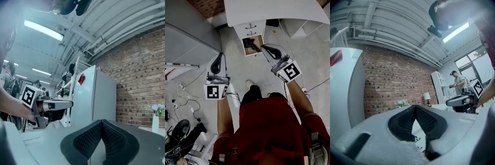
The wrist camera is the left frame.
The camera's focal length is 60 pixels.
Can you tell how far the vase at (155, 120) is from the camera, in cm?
Maybe 29.8 cm.
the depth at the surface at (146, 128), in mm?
The surface at (146, 128) sits about 419 mm away.
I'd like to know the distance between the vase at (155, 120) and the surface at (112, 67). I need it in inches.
Around 48.7 in, point to point.
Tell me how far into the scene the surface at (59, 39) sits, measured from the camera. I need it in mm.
Roughly 1580 mm.
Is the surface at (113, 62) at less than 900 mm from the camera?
No.
